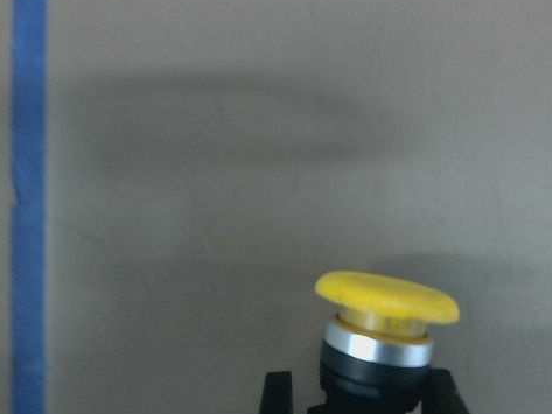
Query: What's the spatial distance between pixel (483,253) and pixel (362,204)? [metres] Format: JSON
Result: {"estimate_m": 0.049}
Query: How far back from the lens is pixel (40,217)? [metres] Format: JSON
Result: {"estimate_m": 0.187}
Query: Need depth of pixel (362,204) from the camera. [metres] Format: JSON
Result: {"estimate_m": 0.192}
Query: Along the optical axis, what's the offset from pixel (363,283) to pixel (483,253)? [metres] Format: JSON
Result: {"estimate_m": 0.051}
